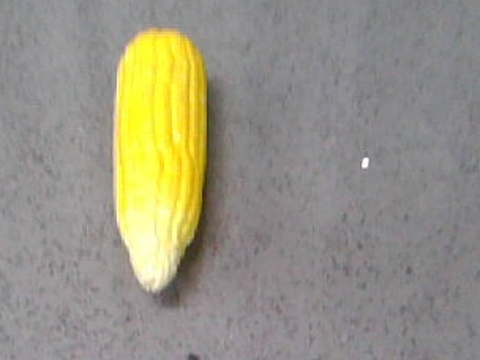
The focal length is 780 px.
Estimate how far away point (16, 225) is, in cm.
40.8
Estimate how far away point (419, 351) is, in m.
0.345
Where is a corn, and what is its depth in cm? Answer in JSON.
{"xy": [161, 75], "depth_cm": 41.9}
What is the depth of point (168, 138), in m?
0.388
